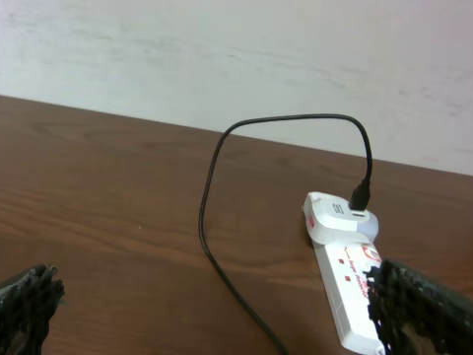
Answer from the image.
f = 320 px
### How far is the white adapter at pixel (342, 228) from the end effector fingertips, in m?
0.272 m

